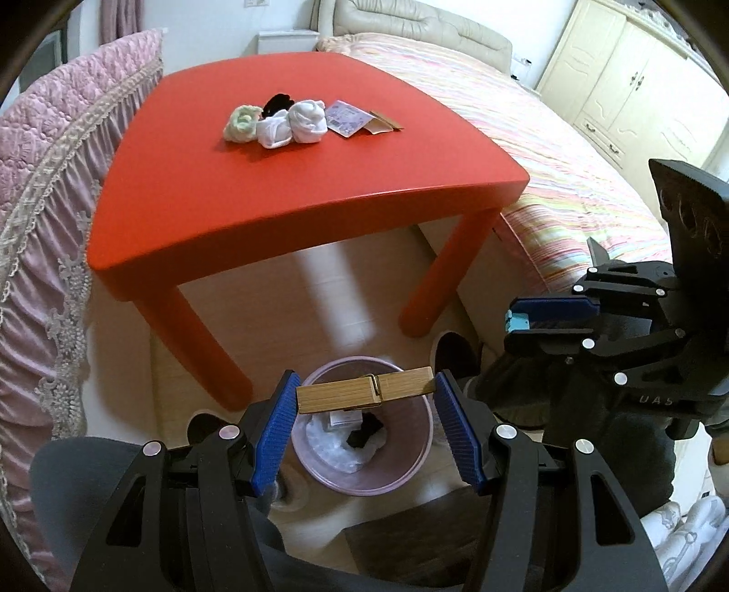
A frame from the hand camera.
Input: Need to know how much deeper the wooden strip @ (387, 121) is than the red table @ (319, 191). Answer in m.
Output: 0.091 m.
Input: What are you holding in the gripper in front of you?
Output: a flat, light-brown wooden-looking piece
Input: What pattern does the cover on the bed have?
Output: It has thin, multicoloured stripes on a pale background.
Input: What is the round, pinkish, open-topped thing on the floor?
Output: a trash bin
